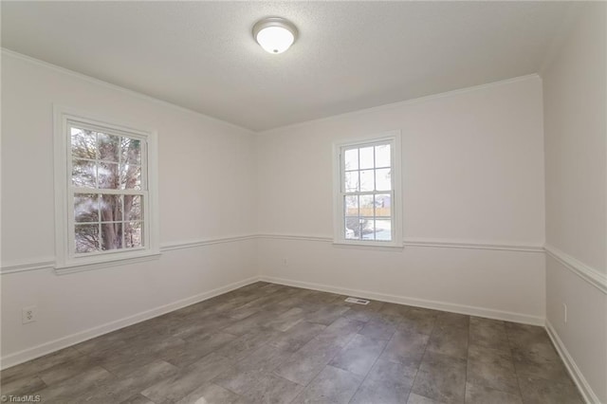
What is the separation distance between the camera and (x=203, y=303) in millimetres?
3824

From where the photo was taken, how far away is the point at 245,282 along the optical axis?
15.4 feet

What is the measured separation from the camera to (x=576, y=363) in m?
2.05

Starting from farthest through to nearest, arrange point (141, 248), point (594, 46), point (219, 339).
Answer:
point (141, 248) → point (219, 339) → point (594, 46)

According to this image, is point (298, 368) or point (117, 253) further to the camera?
point (117, 253)

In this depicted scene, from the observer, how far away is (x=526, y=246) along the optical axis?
300 centimetres

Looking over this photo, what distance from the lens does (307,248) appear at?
452cm

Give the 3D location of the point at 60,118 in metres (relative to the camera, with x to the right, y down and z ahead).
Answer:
(-2.32, -0.80, 2.69)

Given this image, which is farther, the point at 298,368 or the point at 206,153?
the point at 206,153

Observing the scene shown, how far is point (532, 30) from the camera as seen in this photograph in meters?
2.20

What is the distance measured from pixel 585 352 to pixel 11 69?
16.1 ft

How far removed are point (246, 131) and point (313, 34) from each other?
283cm

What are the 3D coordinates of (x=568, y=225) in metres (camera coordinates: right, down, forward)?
(2.10, 0.18, 2.24)

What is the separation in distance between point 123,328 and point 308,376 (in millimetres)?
2189

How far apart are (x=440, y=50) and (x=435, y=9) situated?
1.92 ft

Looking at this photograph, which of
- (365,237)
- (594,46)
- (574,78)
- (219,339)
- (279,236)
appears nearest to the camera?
(594,46)

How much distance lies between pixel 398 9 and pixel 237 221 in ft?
11.8

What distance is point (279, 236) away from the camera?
15.8 ft

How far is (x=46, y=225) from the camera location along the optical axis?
8.52ft

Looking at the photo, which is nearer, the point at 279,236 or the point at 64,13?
the point at 64,13

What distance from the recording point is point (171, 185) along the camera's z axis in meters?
3.65

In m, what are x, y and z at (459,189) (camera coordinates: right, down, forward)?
(1.85, -0.15, 3.34)

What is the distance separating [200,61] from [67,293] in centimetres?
255
